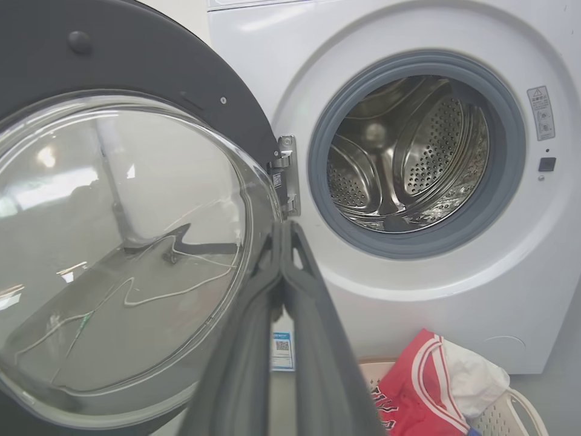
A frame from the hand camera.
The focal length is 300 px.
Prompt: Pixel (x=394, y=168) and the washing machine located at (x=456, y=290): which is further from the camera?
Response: pixel (x=394, y=168)

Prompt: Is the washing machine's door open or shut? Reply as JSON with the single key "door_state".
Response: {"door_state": "open"}

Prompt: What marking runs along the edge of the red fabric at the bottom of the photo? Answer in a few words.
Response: White stripes

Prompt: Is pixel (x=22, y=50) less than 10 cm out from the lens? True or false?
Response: false

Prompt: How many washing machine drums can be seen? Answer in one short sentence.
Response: There is one washing machine drum.

